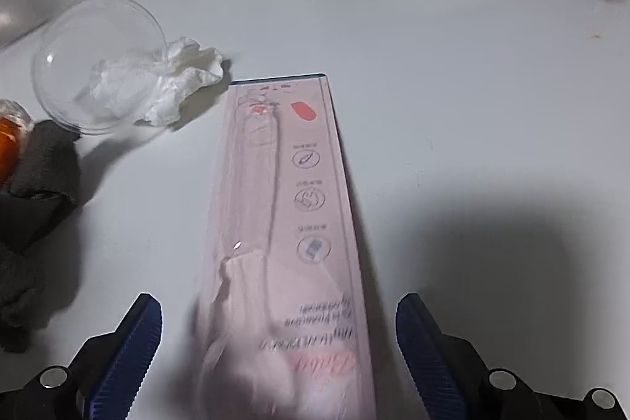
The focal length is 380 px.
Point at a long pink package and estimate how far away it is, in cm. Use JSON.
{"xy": [286, 259], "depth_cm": 14.2}
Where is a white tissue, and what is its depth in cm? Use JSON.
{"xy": [159, 79], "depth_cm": 18.8}
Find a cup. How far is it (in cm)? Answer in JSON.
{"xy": [93, 71], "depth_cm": 16.1}
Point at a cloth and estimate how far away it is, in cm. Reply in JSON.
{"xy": [8, 247], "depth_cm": 13.1}
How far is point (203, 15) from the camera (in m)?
0.273
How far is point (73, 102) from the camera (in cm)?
16.0
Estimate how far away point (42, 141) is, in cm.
15.9
